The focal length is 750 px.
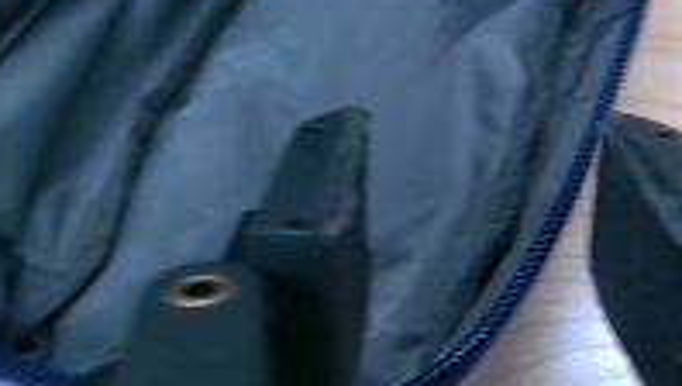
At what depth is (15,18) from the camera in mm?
196

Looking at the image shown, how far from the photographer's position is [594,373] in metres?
0.147

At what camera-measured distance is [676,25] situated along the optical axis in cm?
18.9

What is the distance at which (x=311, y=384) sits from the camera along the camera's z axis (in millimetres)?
79

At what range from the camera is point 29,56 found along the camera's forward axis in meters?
0.191

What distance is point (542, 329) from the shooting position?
153mm

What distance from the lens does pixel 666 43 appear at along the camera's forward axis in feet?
0.611

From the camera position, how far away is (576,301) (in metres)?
0.155
